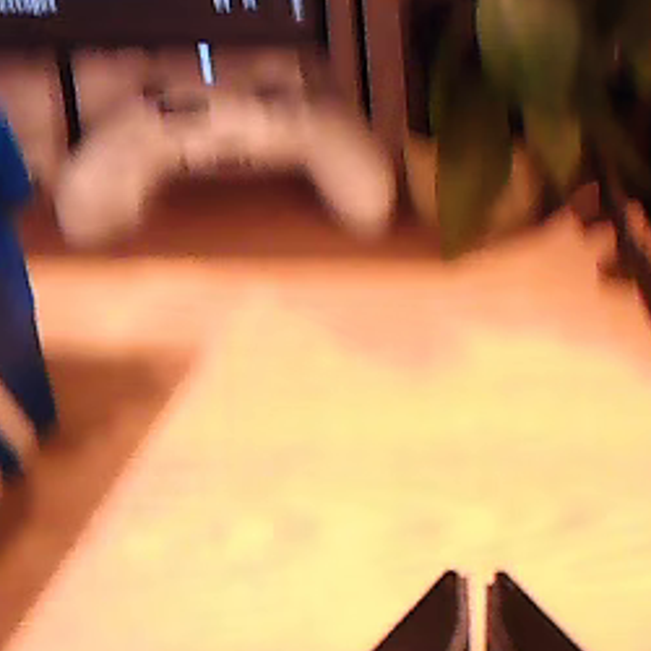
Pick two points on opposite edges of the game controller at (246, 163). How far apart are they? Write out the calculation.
Real size: about 15.4 cm
Opposite edges: (60, 169), (388, 160)
Apparent size = sqrt((388 - 60)^2 + (169 - 160)^2) = 328 px
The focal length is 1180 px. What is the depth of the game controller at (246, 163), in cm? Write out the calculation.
Distance from the camera = focal length * real size / apparent size = 1180 * 15.4 / 328 = 55.4 cm
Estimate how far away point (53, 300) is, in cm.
51.3
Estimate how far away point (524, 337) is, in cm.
46.8
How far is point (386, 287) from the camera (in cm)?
51.2
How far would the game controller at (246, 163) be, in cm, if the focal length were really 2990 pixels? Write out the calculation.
Distance from the camera = focal length * real size / apparent size = 2990 * 15.4 / 328 = 140.4 cm
